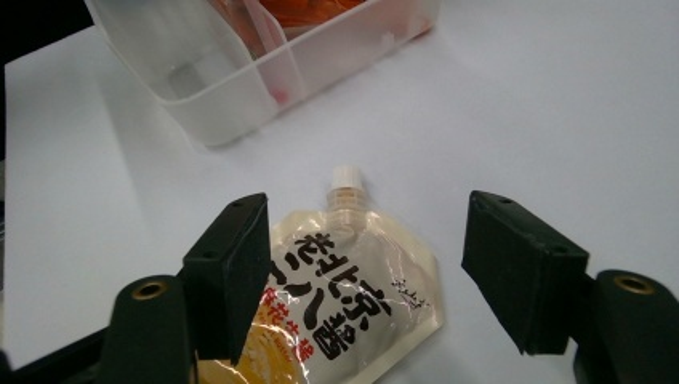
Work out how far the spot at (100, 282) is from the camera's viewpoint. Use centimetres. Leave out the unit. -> 20
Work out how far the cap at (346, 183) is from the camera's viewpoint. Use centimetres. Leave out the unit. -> 19
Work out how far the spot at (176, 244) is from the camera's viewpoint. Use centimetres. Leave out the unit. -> 21
